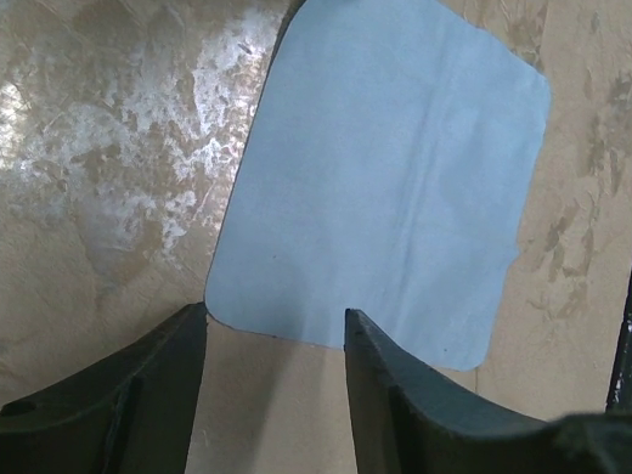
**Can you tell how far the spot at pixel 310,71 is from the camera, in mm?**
164 mm.

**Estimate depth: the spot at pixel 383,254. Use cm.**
18 cm.

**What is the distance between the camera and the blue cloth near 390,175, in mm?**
183 mm.

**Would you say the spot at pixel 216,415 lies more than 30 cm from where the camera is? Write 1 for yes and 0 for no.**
0

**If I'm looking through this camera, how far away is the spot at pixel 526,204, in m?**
0.22 m.

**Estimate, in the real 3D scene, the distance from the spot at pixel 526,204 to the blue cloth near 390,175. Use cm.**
8 cm.

